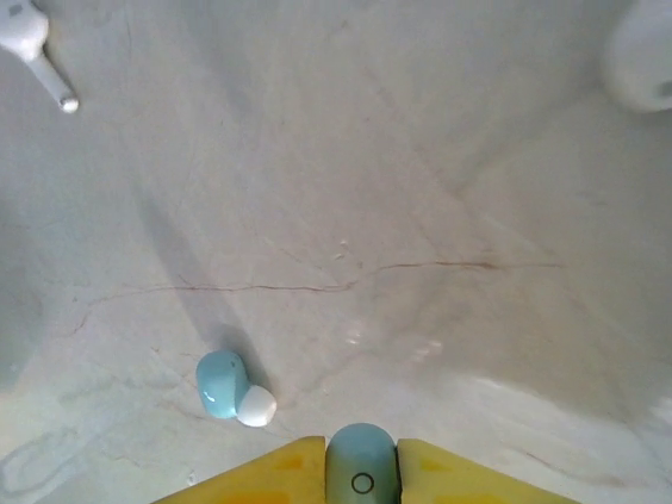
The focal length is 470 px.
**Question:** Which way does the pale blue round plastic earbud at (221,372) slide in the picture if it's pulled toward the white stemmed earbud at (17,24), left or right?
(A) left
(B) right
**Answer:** A

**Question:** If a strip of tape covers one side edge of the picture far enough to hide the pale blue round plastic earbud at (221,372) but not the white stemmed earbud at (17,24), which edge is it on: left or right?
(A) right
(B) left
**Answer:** A

